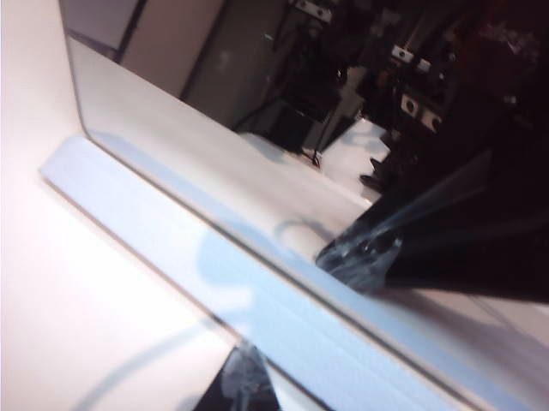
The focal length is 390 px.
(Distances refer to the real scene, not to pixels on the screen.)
range the point at (91, 178) to the point at (346, 253) = 3 inches.
distant one of the point at (15, 208), the point at (346, 253) = The point at (15, 208).
measured depth of the point at (232, 311) = 4 inches.
the point at (91, 178) depth = 5 inches.
the point at (80, 78) observed depth = 6 inches.
